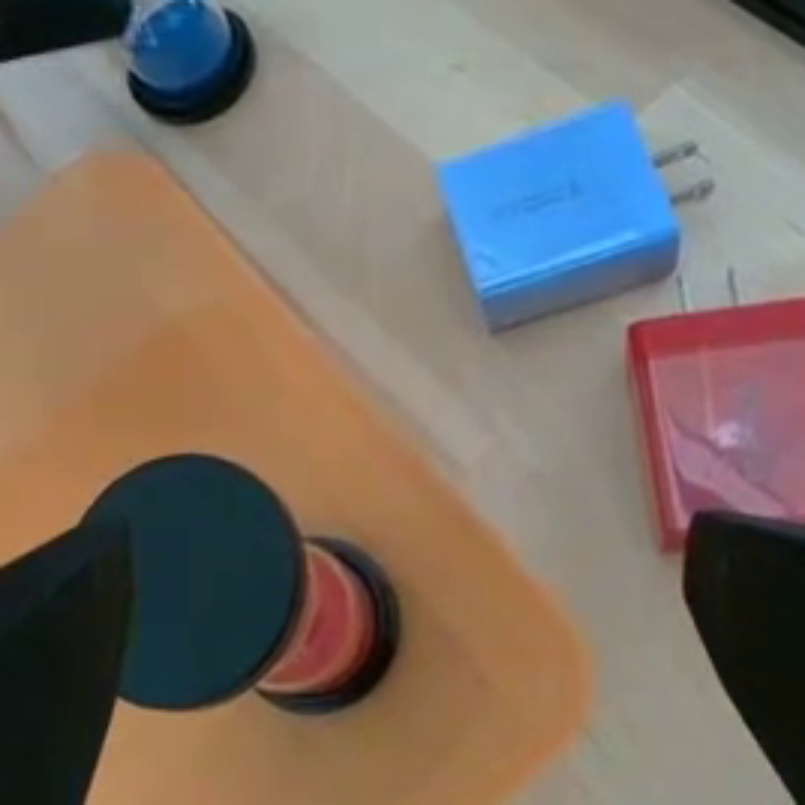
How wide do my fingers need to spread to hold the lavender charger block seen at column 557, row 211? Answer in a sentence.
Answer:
In reality, the lavender charger block seen at column 557, row 211 is 5.5 centimetres wide.
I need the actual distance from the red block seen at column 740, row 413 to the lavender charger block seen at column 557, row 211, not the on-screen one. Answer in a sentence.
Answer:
Measured in 3D, the distance from the red block seen at column 740, row 413 to the lavender charger block seen at column 557, row 211 is 7.1 centimetres.
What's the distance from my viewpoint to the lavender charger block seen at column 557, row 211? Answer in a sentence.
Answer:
Measured from the camera, the lavender charger block seen at column 557, row 211 is 26.2 centimetres away.
